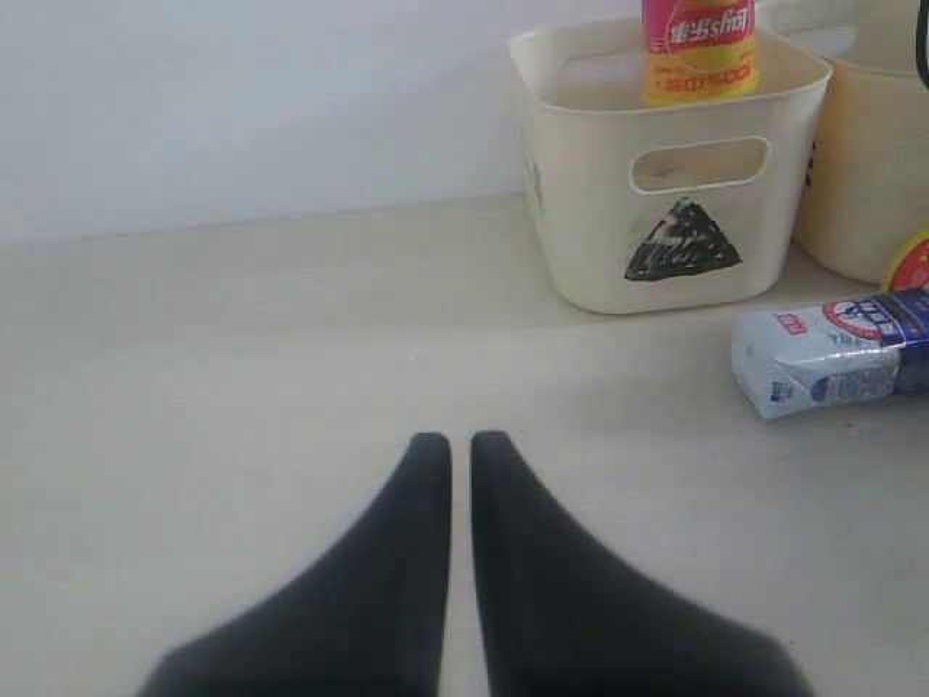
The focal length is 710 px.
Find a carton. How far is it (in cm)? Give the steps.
Pixel: (833, 349)
Endpoints: (826, 303), (842, 404)
Apparent span = √((842 − 826)² + (404 − 303)²) = 102 px
Real span ≈ 5.1 cm
Depth = focal length × real span / apparent span = 710 × 5.1 / 102 = 35.5 cm
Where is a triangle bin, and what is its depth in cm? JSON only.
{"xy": [682, 190], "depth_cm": 42.1}
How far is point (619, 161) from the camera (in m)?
0.411
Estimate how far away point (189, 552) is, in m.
0.354
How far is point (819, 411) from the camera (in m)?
0.388
